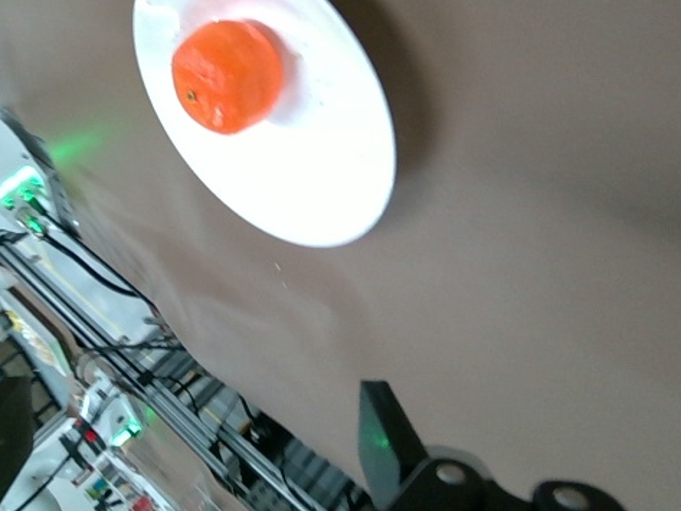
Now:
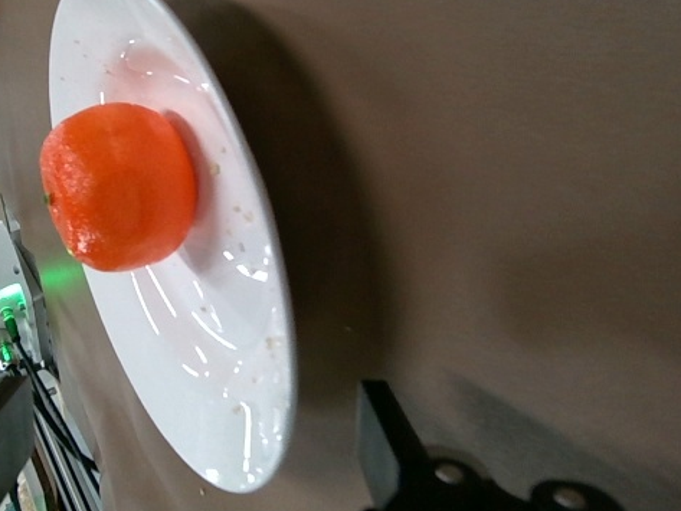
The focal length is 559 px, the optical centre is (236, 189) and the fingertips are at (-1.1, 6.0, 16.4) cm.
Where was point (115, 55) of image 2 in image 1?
out of view
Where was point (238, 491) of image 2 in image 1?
[335, 244]
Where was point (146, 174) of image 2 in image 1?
[260, 69]
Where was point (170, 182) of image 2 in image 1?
[272, 70]
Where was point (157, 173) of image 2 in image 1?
[265, 66]
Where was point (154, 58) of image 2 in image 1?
out of view
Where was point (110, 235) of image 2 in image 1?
[243, 111]
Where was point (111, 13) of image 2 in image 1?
out of view
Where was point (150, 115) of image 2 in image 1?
[245, 27]
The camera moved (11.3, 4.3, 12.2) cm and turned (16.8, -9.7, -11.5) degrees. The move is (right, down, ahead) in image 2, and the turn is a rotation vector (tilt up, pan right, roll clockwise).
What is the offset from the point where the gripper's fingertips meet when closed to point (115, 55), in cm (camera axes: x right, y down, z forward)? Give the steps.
In image 1: out of view, so can't triangulate
Depth ≈ 25.0 cm
Right of the camera = (x - centre x) × depth / focal length = (115 - 236) × 25.0 / 559 = -5.4 cm
Down from the camera = (y - centre y) × depth / focal length = (55 - 189) × 25.0 / 559 = -6.0 cm
Offset = (right, down, depth) - fingertips = (-5.4, -6.0, 25.0) - (-1.1, 6.0, 16.4) = (-4.3, -12.0, 8.6) cm
Between the fingers? no
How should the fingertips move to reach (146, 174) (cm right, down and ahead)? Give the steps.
In image 1: (260, 69)
Lens distortion: small
Corrected for the turn = (260, 69) rotated by (-16.8, 9.7, 11.5) degrees = (362, 250)
Disparity in x = 362 - 146 = 216 px
Pixels from centre = 362 - 236 = 126 px
Depth = (focal length × move right - pixels from centre × move ahead) / disparity = (559 × 11.3 - 126 × 12.2) / 216 = (6316.7 - 1537.2) / 216 = 4779.5 / 216 = 22.1 cm
Right of the camera = (x - centre x) × depth / focal length = (146 - 236) × 22.1 / 559 = -3.6 cm
Down from the camera = (y - centre y) × depth / focal length = (174 - 189) × 22.1 / 559 = -0.6 cm
Offset = (right, down, depth) - fingertips = (-3.6, -0.6, 22.1) - (-1.1, 6.0, 16.4) = (-2.5, -6.6, 5.7) cm
Between the fingers? no
